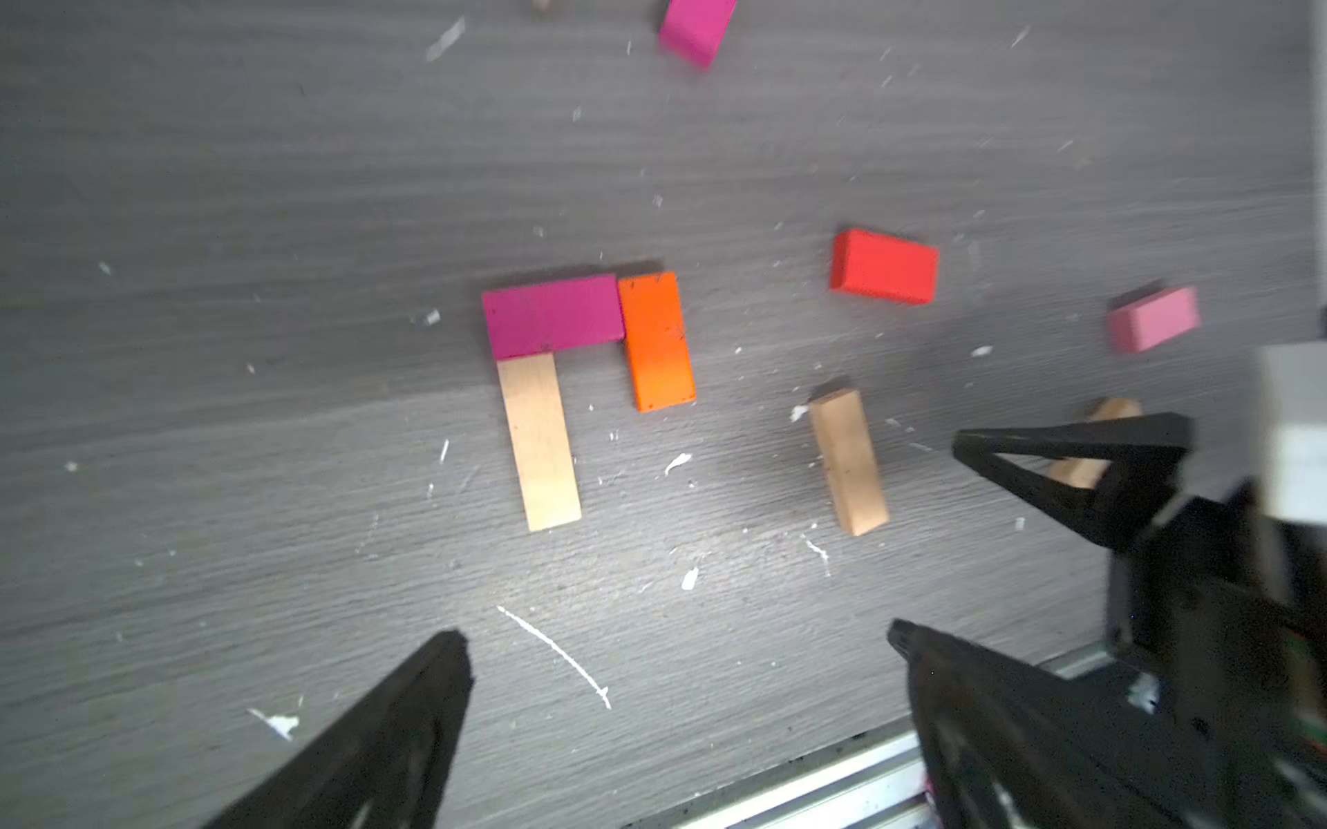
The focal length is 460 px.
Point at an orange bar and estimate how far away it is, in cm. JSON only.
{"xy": [656, 341], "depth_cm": 21.9}
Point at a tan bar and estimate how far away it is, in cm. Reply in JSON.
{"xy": [539, 443], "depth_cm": 20.7}
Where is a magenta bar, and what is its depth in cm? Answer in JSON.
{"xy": [550, 316], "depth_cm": 20.5}
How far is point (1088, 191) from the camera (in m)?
0.31
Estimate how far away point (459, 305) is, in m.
0.21
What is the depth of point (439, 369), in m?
0.21
